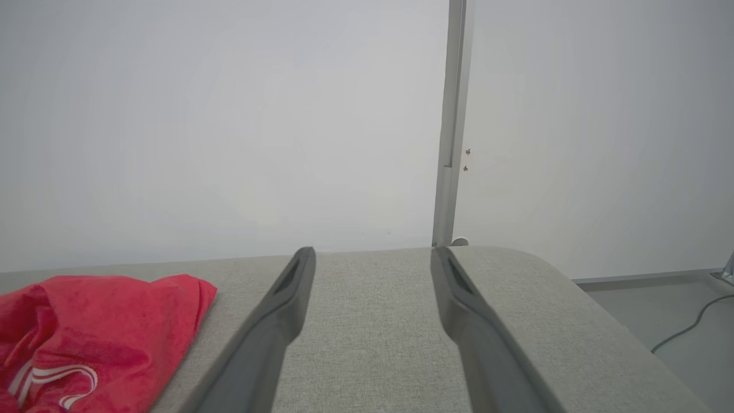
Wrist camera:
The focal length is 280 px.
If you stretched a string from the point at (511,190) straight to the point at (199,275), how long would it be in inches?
25.2
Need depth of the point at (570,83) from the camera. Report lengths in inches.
22.3
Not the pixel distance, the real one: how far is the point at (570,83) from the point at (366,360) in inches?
25.5
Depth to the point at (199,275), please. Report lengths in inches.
16.1
